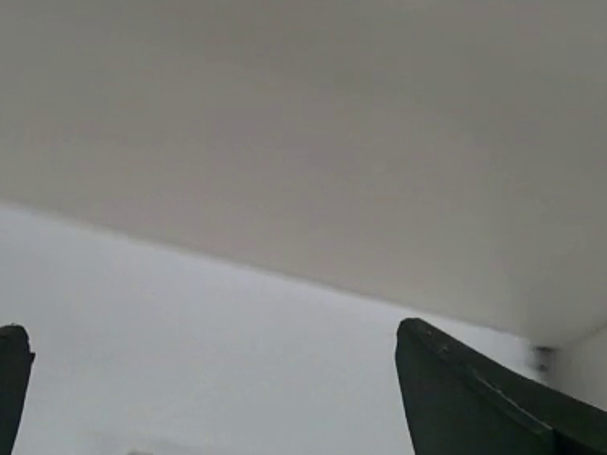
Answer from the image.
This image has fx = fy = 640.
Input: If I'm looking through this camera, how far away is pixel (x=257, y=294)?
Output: Roughly 0.596 m
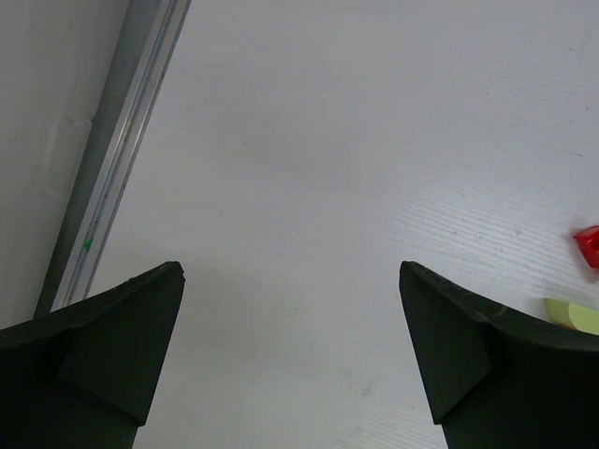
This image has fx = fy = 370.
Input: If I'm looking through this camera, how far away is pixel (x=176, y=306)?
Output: Roughly 0.146 m
